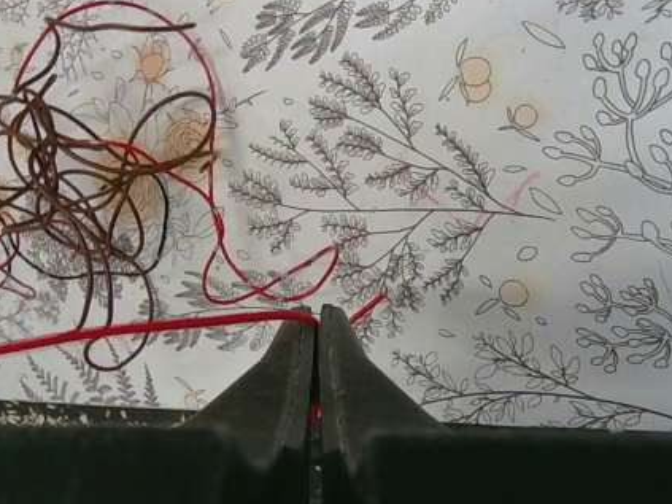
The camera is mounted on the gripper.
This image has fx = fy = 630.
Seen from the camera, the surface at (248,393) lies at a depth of 4 inches.
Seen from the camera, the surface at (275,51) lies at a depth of 9 inches.
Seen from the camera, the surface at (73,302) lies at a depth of 12 inches.
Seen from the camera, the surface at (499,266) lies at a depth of 8 inches.
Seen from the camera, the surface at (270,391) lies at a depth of 4 inches.
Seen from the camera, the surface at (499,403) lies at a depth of 8 inches.
